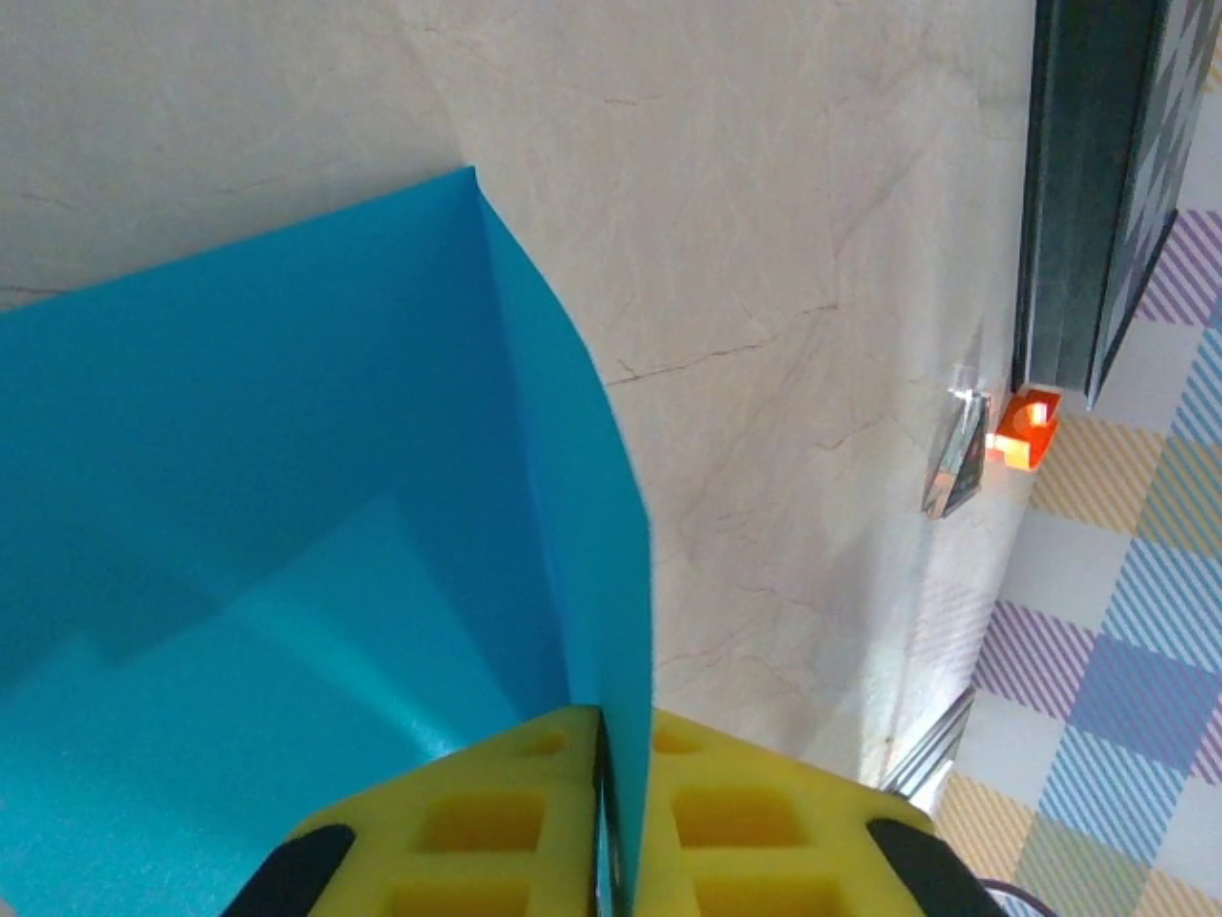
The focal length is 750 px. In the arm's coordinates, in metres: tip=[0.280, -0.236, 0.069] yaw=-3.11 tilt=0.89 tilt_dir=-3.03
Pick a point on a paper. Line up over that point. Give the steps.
Paper: pixel (287, 554)
Going straight down, the gripper lands at: (373, 610)
Gap right in the image ≈ -0.012 m
Gap up in the image ≈ 0.015 m
Image right, in the arm's axes = (cos(yaw), sin(yaw)) = (cos(-3.11), sin(-3.11)) = (-1.000, -0.032)
Image up, in the arm's axes = (-sin(yaw), cos(yaw)) = (0.032, -1.000)
Move = gap right · image right + gap up · image up = -0.012 · (-1.000, -0.032) + 0.015 · (0.032, -1.000) = (0.012, -0.015) m
New position = tip + move = (0.280, -0.236) + (0.012, -0.015) = (0.292, -0.251) m
Distance to move = √(0.012² + (-0.015)²) = 0.019 m
Lined up already (within 0.02 m)? 0.019 < 0.02, so yes
